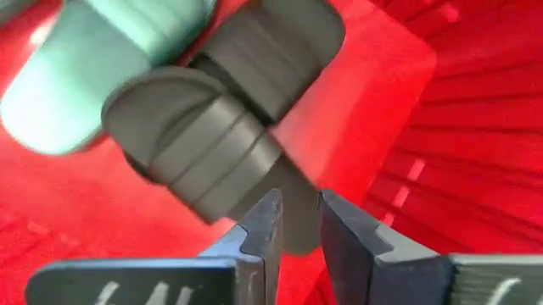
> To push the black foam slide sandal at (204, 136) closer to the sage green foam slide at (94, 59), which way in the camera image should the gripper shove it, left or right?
left
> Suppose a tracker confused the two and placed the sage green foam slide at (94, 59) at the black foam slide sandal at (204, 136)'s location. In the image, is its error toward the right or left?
right
